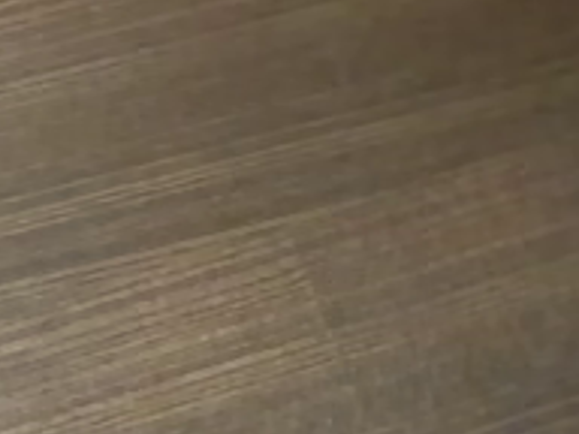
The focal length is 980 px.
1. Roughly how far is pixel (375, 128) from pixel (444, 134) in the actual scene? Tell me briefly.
The direct distance between pixel (375, 128) and pixel (444, 134) works out to 2.5 cm.
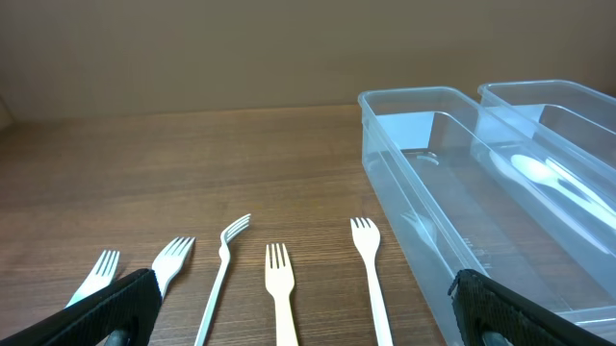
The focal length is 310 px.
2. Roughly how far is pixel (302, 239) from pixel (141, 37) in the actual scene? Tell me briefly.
The direct distance between pixel (302, 239) and pixel (141, 37) works out to 46.0 cm.
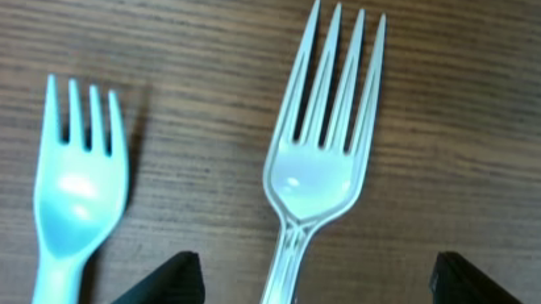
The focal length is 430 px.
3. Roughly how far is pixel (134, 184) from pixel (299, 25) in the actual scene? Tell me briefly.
The direct distance between pixel (134, 184) and pixel (299, 25) works out to 6.9 cm.
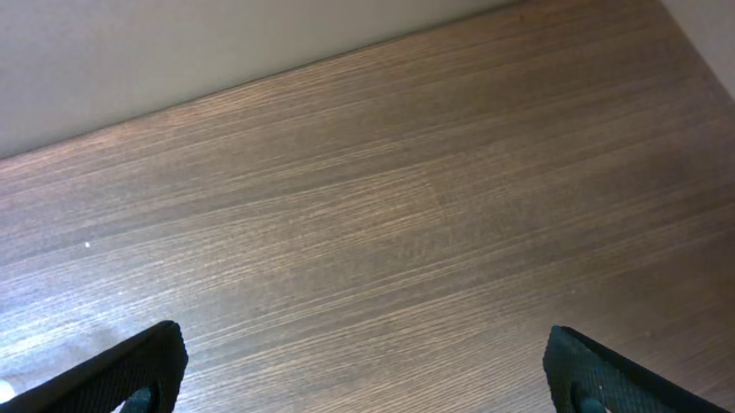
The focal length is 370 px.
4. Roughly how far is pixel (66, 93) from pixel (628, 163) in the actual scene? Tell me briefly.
The direct distance between pixel (66, 93) and pixel (628, 163) works out to 50.2 cm.
